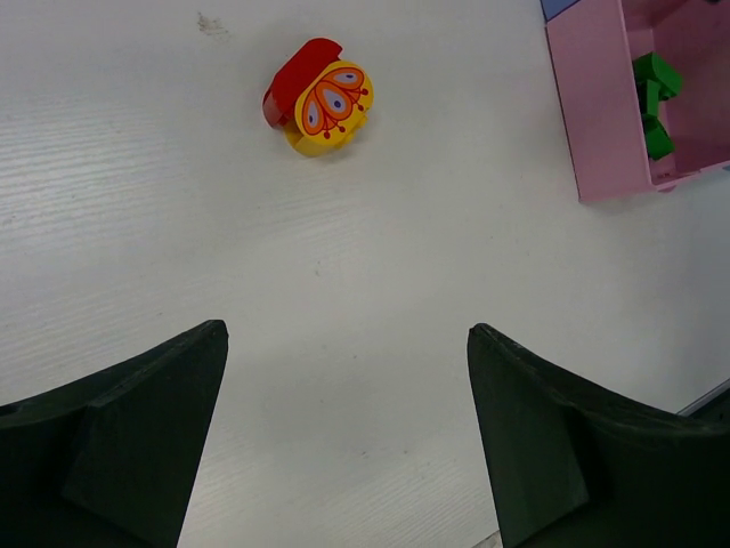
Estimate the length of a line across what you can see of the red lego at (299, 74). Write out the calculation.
Real size ≈ 6.5 cm
Edge pixels: (265, 118), (329, 39)
Apparent size = √((329 − 265)² + (118 − 39)²) = 102 px
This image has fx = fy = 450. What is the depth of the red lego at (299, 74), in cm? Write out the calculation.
Depth = focal length × real size ÷ apparent size = 450 × 6.5 ÷ 102 = 28.7 cm
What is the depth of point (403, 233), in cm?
34.3
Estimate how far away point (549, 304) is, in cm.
40.1
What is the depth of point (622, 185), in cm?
37.3
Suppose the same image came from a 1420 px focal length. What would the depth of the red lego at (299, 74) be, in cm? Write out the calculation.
Depth = focal length × real size ÷ apparent size = 1420 × 6.5 ÷ 102 = 90.5 cm
